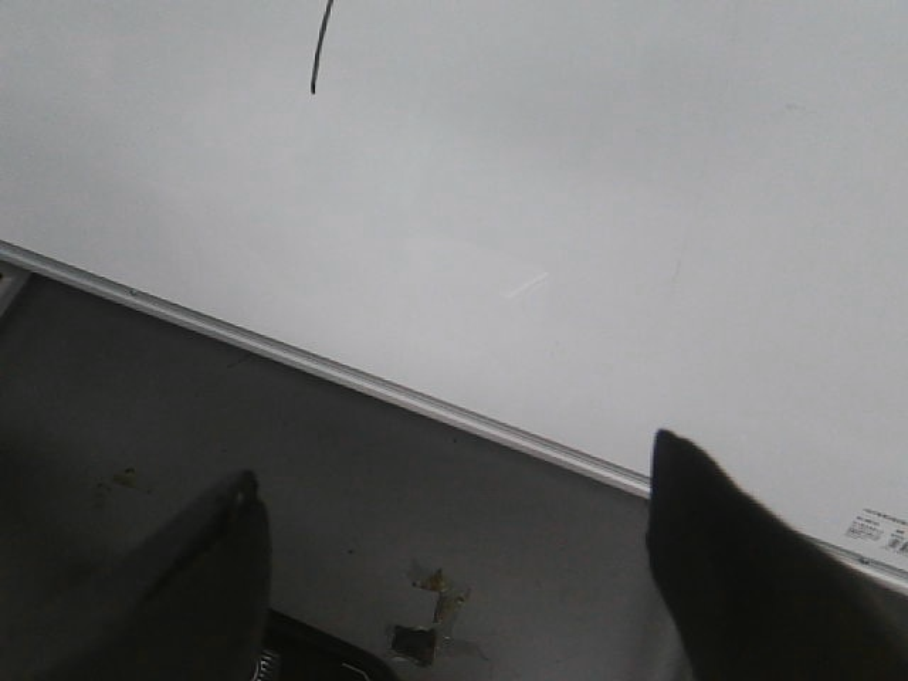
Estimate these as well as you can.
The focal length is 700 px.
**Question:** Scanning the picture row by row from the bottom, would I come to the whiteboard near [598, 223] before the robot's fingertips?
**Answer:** no

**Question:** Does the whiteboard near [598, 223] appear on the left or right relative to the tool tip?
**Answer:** right

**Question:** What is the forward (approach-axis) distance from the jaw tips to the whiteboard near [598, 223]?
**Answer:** about 27.4 cm

